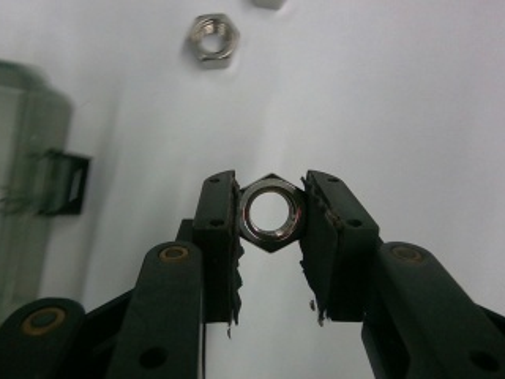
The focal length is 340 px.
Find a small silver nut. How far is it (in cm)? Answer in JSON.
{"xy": [212, 24], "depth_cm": 15.8}
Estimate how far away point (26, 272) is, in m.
0.157
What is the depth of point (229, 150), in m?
0.162
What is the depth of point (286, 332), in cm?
16.3
